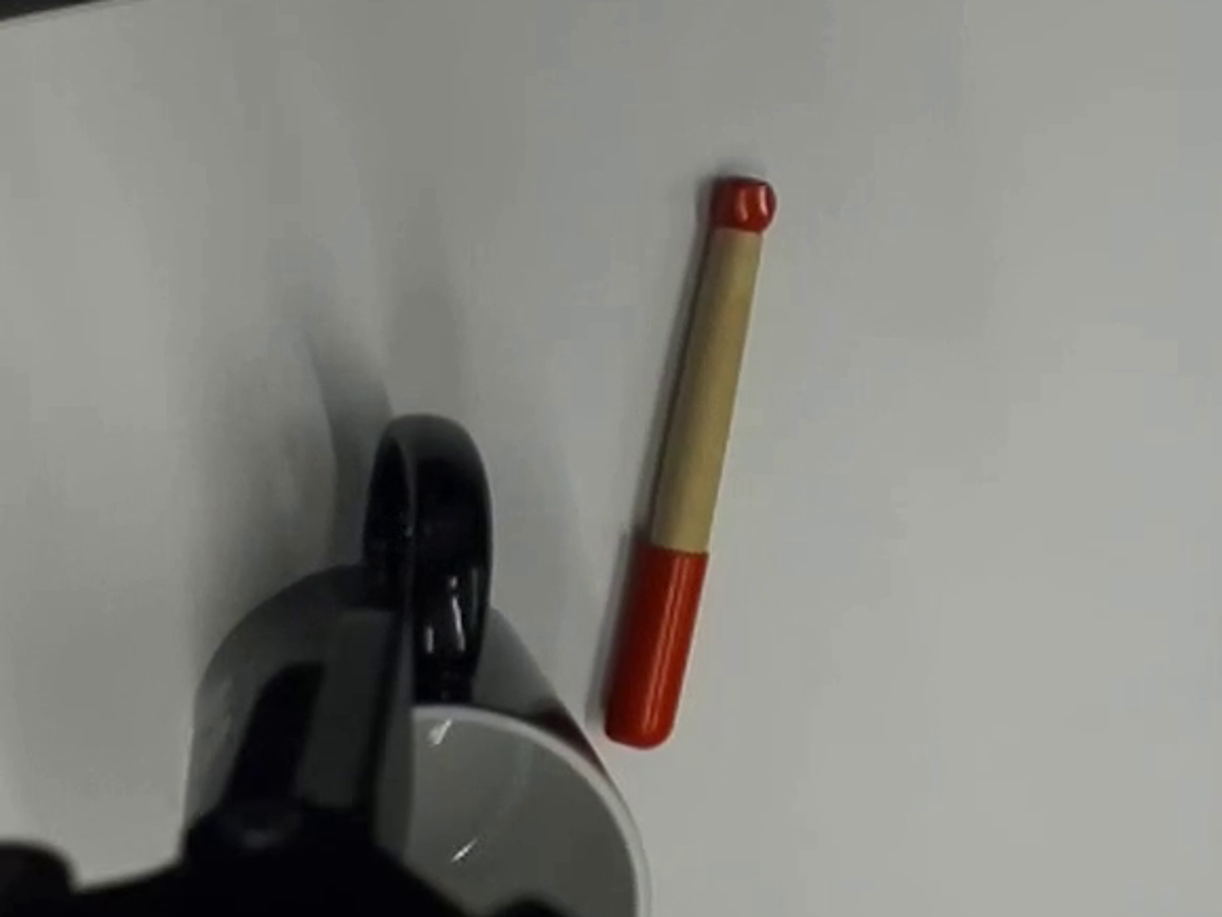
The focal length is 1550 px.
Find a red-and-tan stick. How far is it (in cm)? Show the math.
Position in the image: (664, 589)
Edges: (633, 744), (744, 179)
Apparent span = √((744 - 633)² + (744 - 179)²) = 576 px
Real span ≈ 13.8 cm
Distance = focal length · real span / apparent span = 1550 · 13.8 / 576 = 37.1 cm
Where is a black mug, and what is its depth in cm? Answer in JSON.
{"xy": [513, 831], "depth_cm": 31.7}
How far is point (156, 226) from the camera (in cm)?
35.1
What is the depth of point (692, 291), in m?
0.373
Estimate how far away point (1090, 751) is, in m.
0.408
